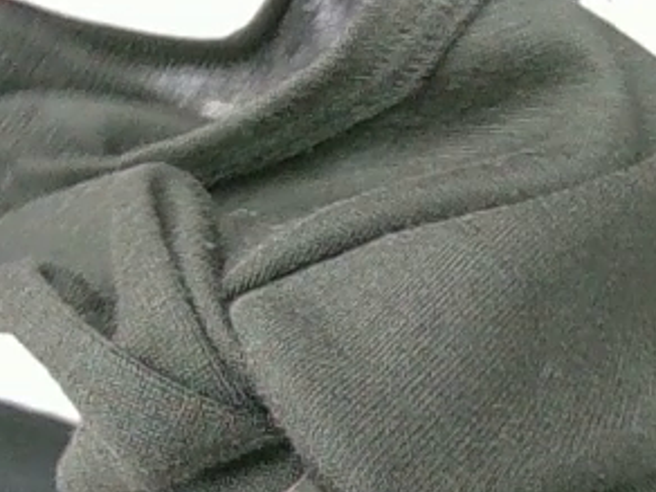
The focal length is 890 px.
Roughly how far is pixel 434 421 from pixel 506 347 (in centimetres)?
1.3

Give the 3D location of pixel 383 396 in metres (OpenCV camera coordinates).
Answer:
(0.006, 0.017, 0.099)

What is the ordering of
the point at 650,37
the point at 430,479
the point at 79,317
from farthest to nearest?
the point at 650,37 → the point at 79,317 → the point at 430,479

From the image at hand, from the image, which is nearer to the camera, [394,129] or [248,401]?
[248,401]

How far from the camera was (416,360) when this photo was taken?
0.100 metres

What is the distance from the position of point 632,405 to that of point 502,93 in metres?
0.050

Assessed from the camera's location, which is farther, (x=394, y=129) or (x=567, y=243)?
(x=394, y=129)

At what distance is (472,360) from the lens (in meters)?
0.101

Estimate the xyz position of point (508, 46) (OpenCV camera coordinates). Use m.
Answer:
(0.027, -0.029, 0.131)

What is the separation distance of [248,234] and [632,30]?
1.762 ft

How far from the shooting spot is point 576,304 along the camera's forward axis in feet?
0.358

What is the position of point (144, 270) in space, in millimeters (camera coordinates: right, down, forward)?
(-25, 4, 126)

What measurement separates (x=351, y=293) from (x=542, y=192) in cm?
2.9

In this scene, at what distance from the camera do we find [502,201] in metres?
0.115

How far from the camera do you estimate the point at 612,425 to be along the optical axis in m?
0.107

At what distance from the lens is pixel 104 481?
12.3cm

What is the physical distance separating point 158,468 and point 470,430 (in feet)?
0.141

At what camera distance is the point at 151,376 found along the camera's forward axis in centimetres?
11.6

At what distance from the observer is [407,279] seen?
106 mm

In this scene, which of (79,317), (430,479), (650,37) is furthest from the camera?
(650,37)

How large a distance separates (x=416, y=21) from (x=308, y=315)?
5.1 cm

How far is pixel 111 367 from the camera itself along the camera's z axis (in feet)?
0.391

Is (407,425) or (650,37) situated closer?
(407,425)
